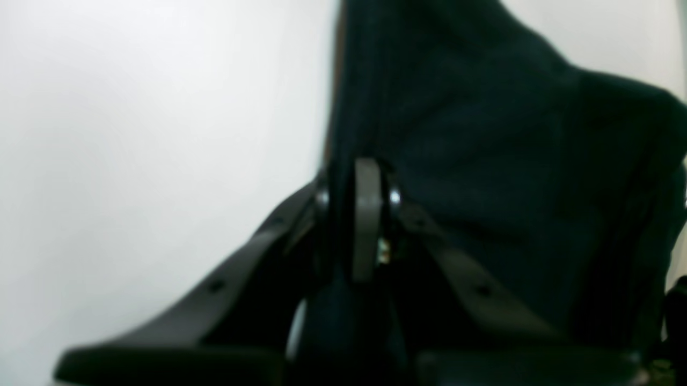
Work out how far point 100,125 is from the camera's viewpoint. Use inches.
around 3.5in

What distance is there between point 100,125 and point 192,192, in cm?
around 3.3cm

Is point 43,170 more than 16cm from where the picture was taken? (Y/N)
N

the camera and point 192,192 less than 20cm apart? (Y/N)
Y

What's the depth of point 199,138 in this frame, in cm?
around 10.2cm

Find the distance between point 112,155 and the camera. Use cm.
around 9.1cm

